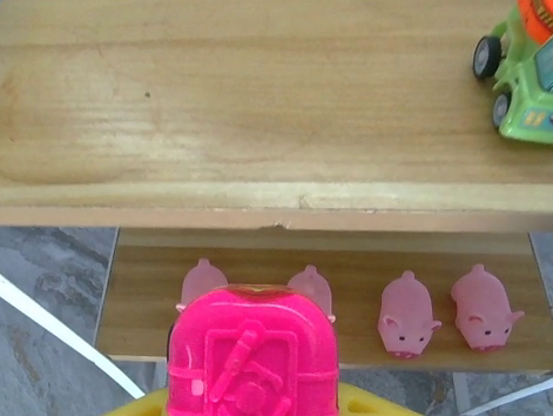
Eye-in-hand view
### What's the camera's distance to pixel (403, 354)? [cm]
26.9cm

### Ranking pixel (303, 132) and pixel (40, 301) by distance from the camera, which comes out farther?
pixel (40, 301)

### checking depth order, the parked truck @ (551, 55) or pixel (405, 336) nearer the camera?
the parked truck @ (551, 55)

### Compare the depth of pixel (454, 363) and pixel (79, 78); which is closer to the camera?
pixel (79, 78)

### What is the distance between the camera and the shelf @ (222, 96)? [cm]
15.6cm

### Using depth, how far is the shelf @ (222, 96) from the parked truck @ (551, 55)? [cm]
9.6cm

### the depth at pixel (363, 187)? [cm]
13.7cm

